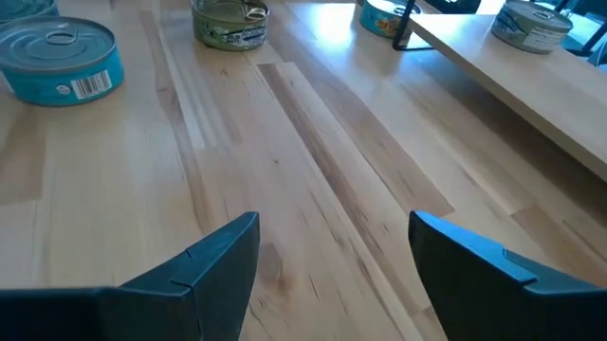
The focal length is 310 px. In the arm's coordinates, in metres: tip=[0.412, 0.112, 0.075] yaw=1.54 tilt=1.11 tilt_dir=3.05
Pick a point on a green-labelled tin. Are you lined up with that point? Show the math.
Green-labelled tin: at (230, 24)
Spot straight below the gripper: (305, 307)
Offset right in the picture ≈ -0.088 m
Offset up in the picture ≈ 0.270 m
Picture right, in the arm's axes = (cos(yaw), sin(yaw)) = (cos(1.54), sin(1.54)) = (0.031, 1.000)
Picture up, in the arm's axes = (-sin(yaw), cos(yaw)) = (-1.000, 0.031)
Move = offset right × picture right + offset up × picture up = -0.088 × (0.031, 1.000) + 0.270 × (-1.000, 0.031) = (-0.273, -0.080) m
New position = tip + move = (0.412, 0.112) + (-0.273, -0.080) = (0.139, 0.032) m
Distance to move = √((-0.273)² + (-0.080)²) = 0.284 m
Lined up (within 0.02 m)? 0.284 ≥ 0.02, so no
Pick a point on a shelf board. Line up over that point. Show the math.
Shelf board: at (512, 76)
Spot straight below the gripper: (305, 307)
Offset right in the picture ≈ 0.215 m
Offset up in the picture ≈ 0.238 m
Picture right, in the arm's axes = (cos(yaw), sin(yaw)) = (cos(1.54), sin(1.54)) = (0.031, 1.000)
Picture up, in the arm's axes = (-sin(yaw), cos(yaw)) = (-1.000, 0.031)
Move = offset right × picture right + offset up × picture up = 0.215 × (0.031, 1.000) + 0.238 × (-1.000, 0.031) = (-0.231, 0.222) m
New position = tip + move = (0.412, 0.112) + (-0.231, 0.222) = (0.181, 0.334) m
Distance to move = √((-0.231)² + 0.222²) = 0.320 m
Lined up before the move (within 0.02 m)? 0.320 ≥ 0.02, so no
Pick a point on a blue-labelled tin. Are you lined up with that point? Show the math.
Blue-labelled tin: at (61, 57)
Spot straight below the gripper: (305, 307)
Offset right in the picture ≈ -0.196 m
Offset up in the picture ≈ 0.160 m
Picture right, in the arm's axes = (cos(yaw), sin(yaw)) = (cos(1.54), sin(1.54)) = (0.031, 1.000)
Picture up, in the arm's axes = (-sin(yaw), cos(yaw)) = (-1.000, 0.031)
Move = offset right × picture right + offset up × picture up = -0.196 × (0.031, 1.000) + 0.160 × (-1.000, 0.031) = (-0.166, -0.191) m
New position = tip + move = (0.412, 0.112) + (-0.166, -0.191) = (0.246, -0.079) m
Distance to move = √((-0.166)² + (-0.191)²) = 0.253 m
Lined up (within 0.02 m)? 0.253 ≥ 0.02, so no
